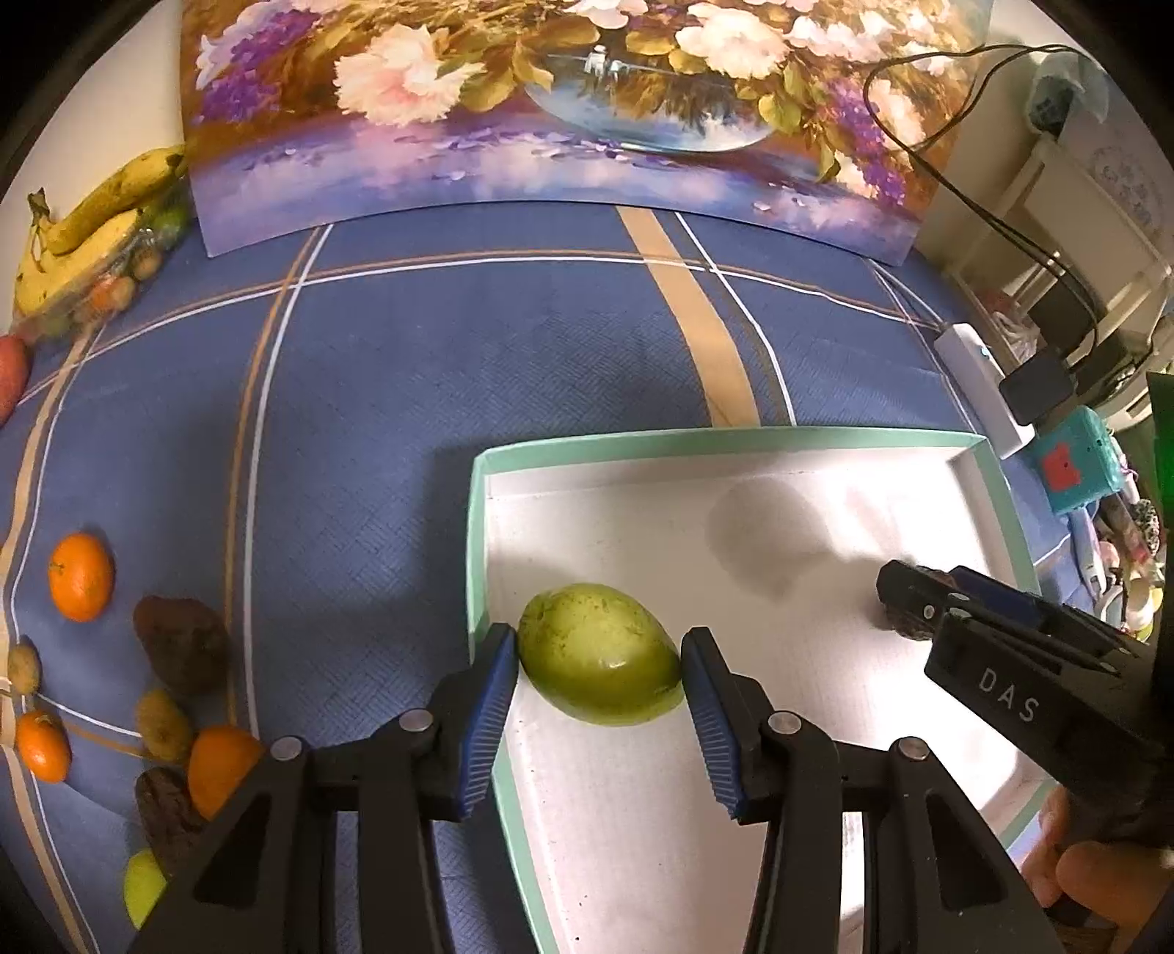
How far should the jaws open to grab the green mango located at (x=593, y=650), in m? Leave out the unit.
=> 0.040
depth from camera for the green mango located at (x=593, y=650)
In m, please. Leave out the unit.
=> 0.107
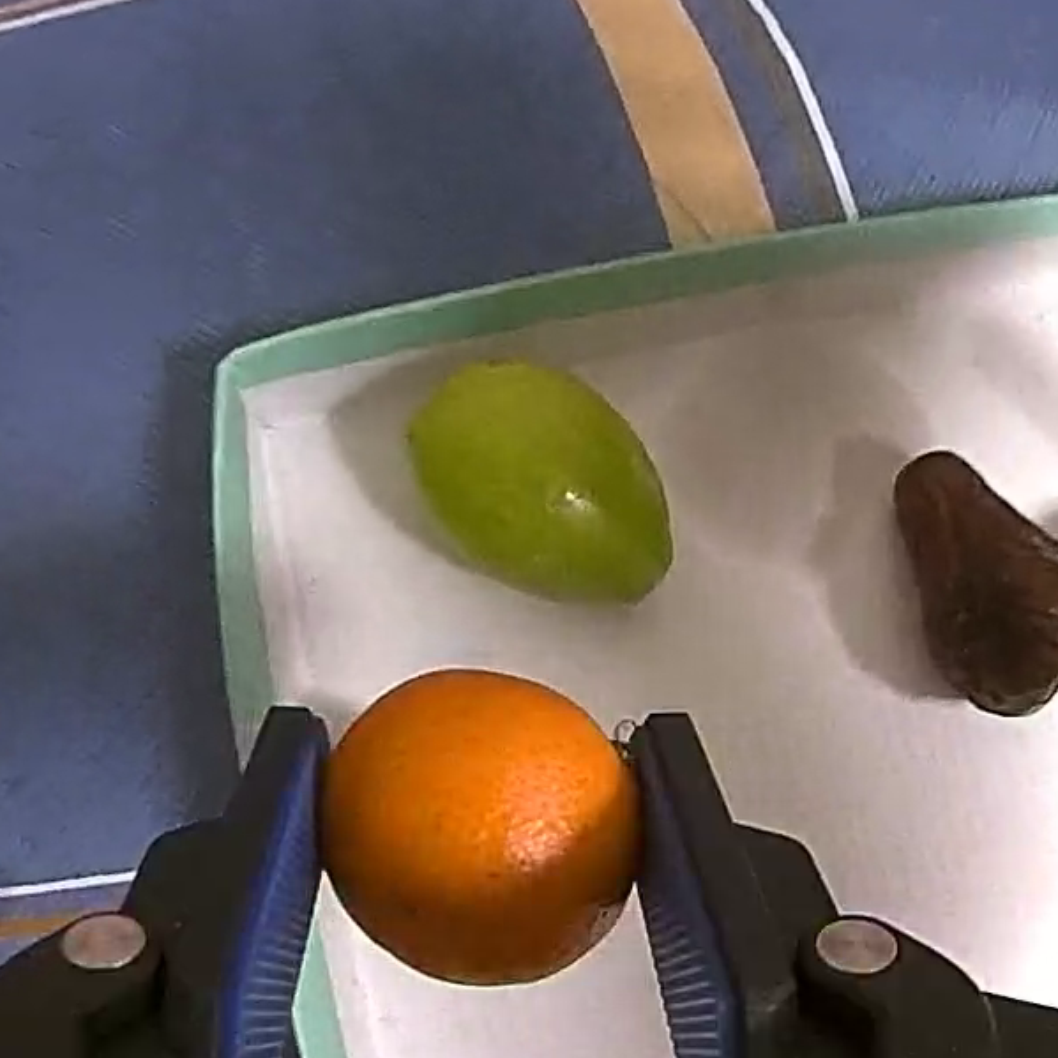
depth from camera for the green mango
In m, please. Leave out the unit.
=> 0.184
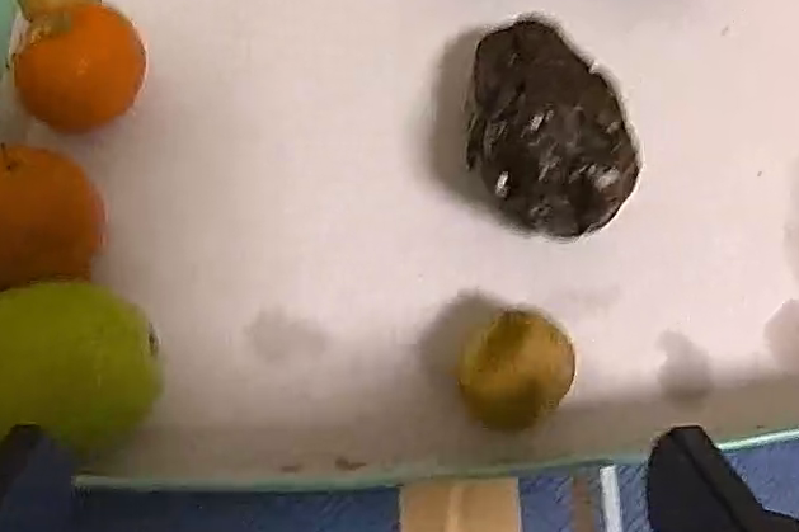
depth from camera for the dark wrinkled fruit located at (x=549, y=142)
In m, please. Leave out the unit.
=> 0.154
